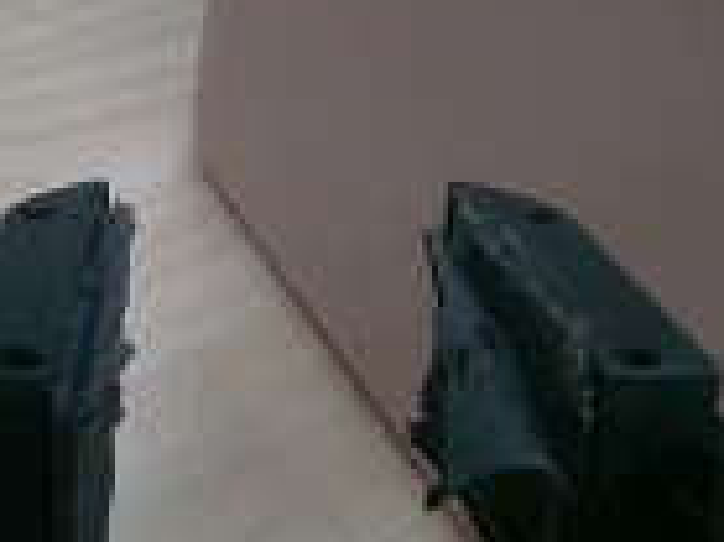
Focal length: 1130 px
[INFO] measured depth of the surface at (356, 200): 7.6 inches
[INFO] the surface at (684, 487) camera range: 3.2 inches
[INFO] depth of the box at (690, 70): 5.1 inches
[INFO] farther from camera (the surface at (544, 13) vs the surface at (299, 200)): the surface at (299, 200)
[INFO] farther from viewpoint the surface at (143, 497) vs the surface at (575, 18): the surface at (143, 497)
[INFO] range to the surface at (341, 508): 7.9 inches
